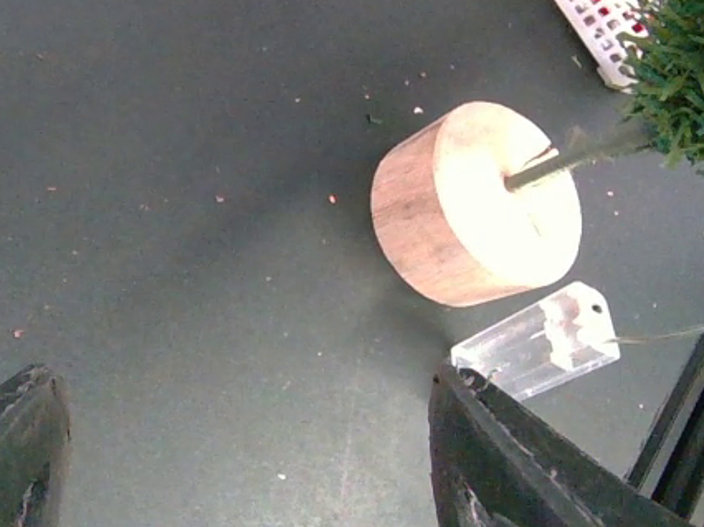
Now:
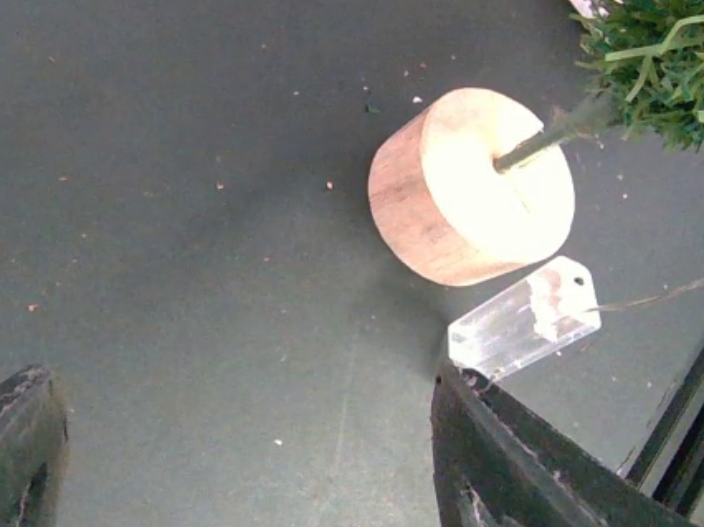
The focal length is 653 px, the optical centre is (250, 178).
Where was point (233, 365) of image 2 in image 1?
[234, 394]
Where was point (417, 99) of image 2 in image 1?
[418, 110]
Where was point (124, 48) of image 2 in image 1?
[118, 47]
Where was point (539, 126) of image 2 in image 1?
[547, 144]
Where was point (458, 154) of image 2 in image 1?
[470, 172]
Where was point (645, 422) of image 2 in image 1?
[638, 444]
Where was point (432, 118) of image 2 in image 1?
[444, 132]
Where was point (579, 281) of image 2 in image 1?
[596, 309]
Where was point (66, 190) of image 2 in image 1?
[56, 202]
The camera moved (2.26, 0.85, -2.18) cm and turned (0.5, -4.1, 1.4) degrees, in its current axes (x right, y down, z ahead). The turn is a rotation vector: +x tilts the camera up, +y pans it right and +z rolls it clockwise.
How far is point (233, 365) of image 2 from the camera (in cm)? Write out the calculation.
Same point in image 1: (234, 394)
Lens distortion: small
Corrected for the turn = (234, 394) rotated by (-0.5, 4.1, -1.4) degrees = (286, 400)
Parallax in x = 286 - 233 = 53 px
Pixels from centre = 286 - 250 = 36 px
Depth = (focal length × move right - pixels from centre × move ahead) / parallax = (653 × 2.26 - 36 × (-2.18)) / 53 = (1475.78 - (-78.48)) / 53 = 1554.26 / 53 = 29.3 cm
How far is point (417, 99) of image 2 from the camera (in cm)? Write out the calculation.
Same point in image 1: (418, 110)
Lens distortion: small
Corrected for the turn = (418, 110) rotated by (-0.5, 4.1, -1.4) degrees = (467, 110)
Parallax in x = 467 - 417 = 50 px
Pixels from centre = 467 - 250 = 217 px
Depth = (focal length × move right - pixels from centre × move ahead) / parallax = (653 × 2.26 - 217 × (-2.18)) / 50 = (1475.78 - (-473.06)) / 50 = 1948.84 / 50 = 39.0 cm
